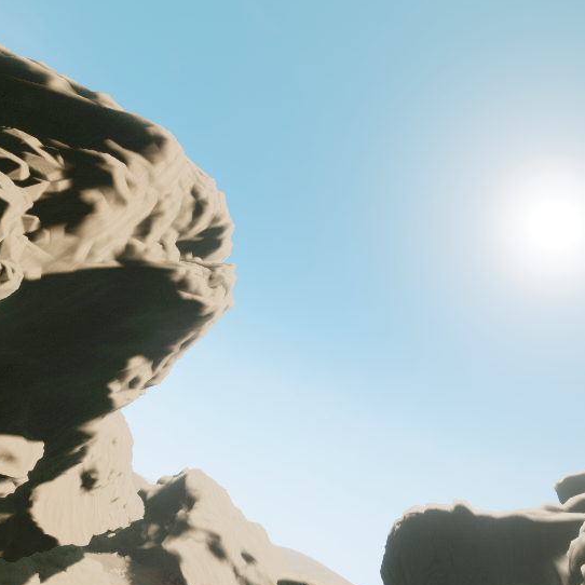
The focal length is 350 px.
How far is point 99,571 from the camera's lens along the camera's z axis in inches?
2090

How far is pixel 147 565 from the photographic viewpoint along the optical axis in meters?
78.5

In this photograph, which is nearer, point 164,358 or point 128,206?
point 128,206

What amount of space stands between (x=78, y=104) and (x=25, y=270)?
1181cm

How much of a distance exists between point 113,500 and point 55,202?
1483 inches

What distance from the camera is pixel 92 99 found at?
2525 cm

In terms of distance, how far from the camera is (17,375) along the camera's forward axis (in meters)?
28.8

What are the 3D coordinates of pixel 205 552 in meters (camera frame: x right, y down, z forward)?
(-18.76, 55.97, 79.27)

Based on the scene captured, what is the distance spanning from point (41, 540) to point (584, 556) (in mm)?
46345

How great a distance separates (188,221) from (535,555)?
46959mm

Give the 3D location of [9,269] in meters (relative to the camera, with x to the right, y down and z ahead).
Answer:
(-15.28, -1.35, 18.92)

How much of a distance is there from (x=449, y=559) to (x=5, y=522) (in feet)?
150

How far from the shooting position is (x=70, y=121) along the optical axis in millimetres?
22641

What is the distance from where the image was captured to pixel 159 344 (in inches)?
1420

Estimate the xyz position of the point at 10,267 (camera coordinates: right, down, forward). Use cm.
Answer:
(-1522, -147, 1891)

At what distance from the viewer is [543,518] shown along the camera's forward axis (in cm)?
3664

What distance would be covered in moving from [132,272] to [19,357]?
1104cm

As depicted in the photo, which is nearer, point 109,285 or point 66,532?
point 109,285

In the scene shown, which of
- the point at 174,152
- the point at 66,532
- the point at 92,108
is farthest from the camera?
the point at 66,532

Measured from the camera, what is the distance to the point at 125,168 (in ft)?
78.6

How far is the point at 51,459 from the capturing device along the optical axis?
1359 inches

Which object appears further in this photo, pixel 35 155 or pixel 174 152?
pixel 174 152

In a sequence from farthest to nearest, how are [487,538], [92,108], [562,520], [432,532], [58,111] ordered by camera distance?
1. [432,532]
2. [487,538]
3. [562,520]
4. [92,108]
5. [58,111]
